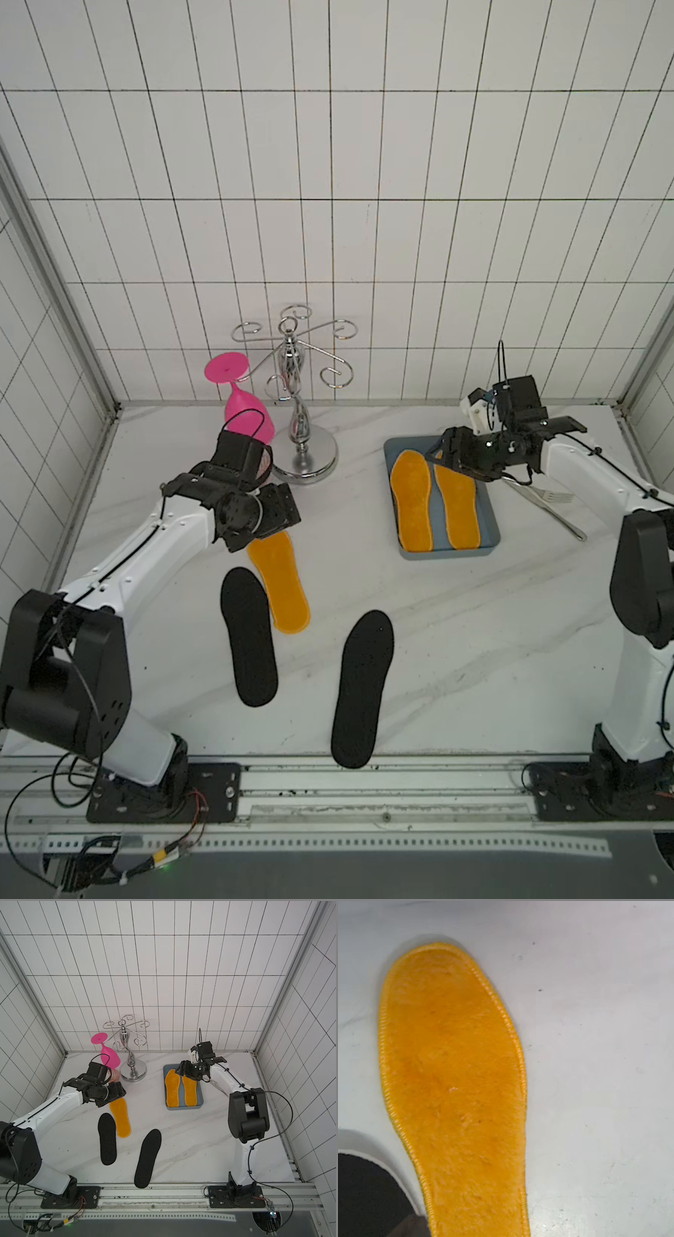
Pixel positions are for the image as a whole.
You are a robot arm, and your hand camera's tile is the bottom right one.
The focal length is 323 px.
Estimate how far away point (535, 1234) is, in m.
0.224
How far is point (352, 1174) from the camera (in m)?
0.170
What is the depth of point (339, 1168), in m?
0.167
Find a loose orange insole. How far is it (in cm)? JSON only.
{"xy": [454, 1103], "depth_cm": 18.9}
